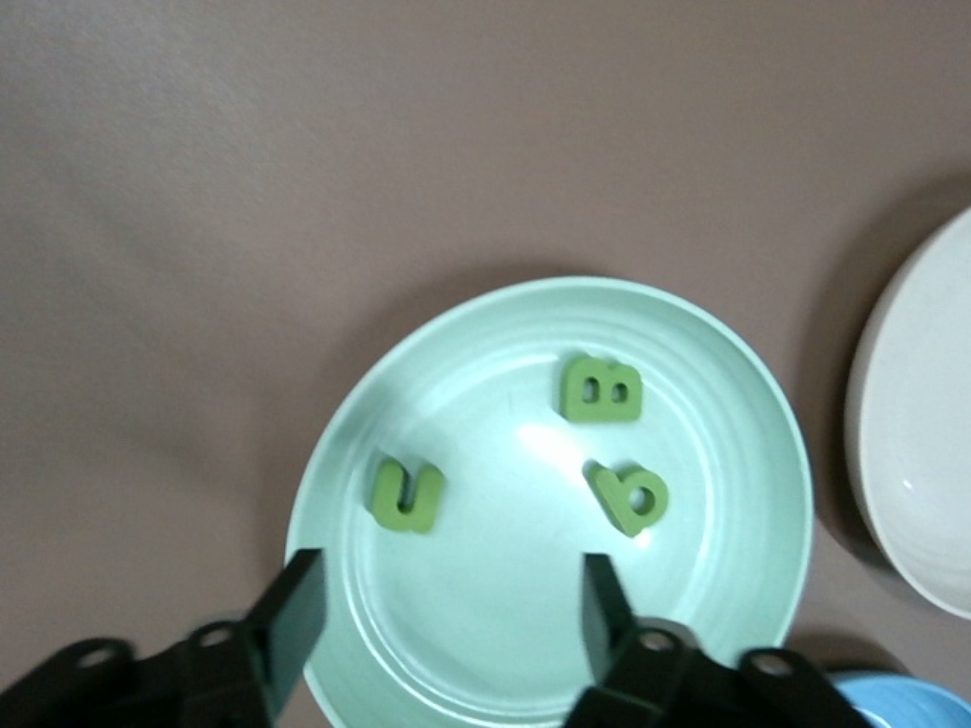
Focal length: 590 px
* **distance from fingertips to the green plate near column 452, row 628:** 69 mm
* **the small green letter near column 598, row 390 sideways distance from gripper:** right: 51 mm
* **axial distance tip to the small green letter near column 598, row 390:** 61 mm
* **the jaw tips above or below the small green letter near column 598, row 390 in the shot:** below
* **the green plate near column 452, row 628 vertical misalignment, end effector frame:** down: 41 mm
